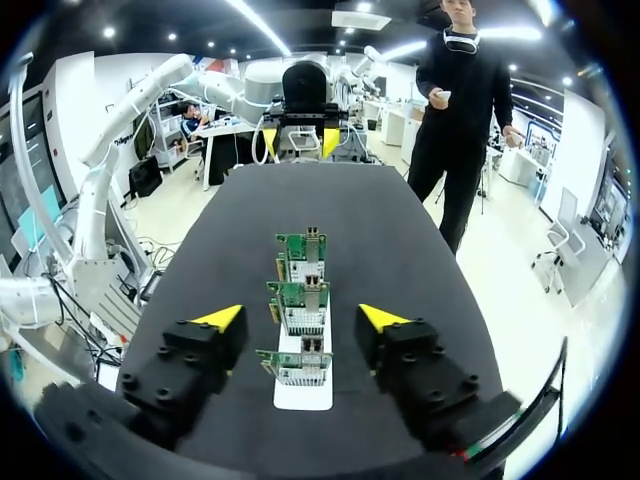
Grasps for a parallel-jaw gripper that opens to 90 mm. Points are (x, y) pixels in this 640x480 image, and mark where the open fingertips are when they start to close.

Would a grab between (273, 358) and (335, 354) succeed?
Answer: No

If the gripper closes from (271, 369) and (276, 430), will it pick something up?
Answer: No

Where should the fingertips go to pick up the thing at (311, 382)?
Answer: [[288, 332], [307, 389]]

